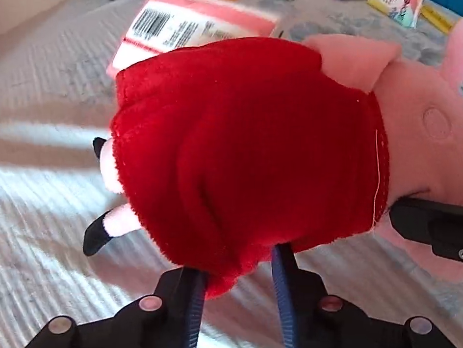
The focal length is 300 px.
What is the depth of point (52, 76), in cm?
27.4
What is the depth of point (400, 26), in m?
0.362
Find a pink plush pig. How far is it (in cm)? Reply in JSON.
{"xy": [239, 148], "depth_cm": 9.0}
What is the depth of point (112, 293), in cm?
15.3
